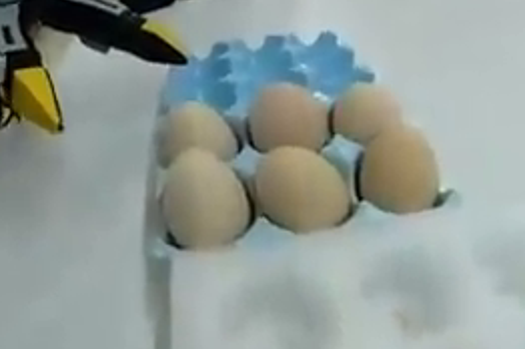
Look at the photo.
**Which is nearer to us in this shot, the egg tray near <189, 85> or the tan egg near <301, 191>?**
The tan egg.

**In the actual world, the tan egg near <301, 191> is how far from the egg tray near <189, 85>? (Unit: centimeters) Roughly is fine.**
17 centimetres.

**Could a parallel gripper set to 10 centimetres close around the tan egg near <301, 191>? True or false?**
True.

